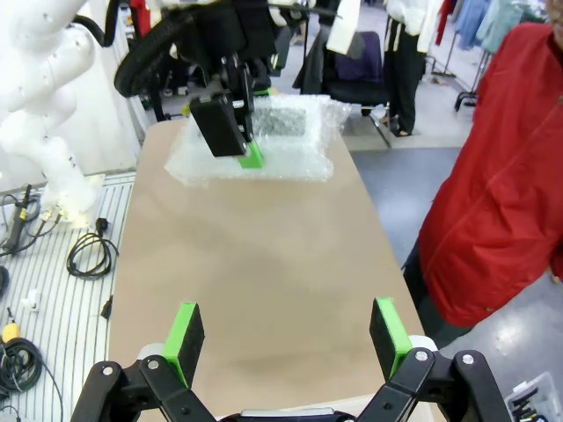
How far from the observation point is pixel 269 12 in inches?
7.33

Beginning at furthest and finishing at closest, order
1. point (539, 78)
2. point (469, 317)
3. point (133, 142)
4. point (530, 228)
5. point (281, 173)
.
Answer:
point (133, 142) > point (469, 317) > point (530, 228) > point (539, 78) > point (281, 173)

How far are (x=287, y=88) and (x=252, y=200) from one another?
2297 mm

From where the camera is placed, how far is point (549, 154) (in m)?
0.368

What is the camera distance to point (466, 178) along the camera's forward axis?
0.578 m

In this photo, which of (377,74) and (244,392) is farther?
(377,74)

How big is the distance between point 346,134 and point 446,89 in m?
1.851

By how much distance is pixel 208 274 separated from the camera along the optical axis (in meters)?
0.626

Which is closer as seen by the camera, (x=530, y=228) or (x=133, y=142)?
(x=530, y=228)

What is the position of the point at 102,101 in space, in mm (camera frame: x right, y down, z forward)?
(-1076, -701, 1625)

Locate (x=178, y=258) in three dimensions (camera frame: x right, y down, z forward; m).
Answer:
(-0.218, 0.086, 0.647)

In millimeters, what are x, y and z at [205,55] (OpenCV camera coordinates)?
(-55, -117, 207)

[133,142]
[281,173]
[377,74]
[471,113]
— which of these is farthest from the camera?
[471,113]

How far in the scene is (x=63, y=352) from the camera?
612mm

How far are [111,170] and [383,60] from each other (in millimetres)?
2229

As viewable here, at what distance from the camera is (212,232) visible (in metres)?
0.695

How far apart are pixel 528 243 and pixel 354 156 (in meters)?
1.909

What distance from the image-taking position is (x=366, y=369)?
50.2 centimetres

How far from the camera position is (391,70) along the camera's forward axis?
7.381 ft

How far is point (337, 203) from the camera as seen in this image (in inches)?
29.64

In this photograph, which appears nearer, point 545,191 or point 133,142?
point 545,191

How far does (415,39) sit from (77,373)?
8.515ft

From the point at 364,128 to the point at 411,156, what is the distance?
0.460 metres
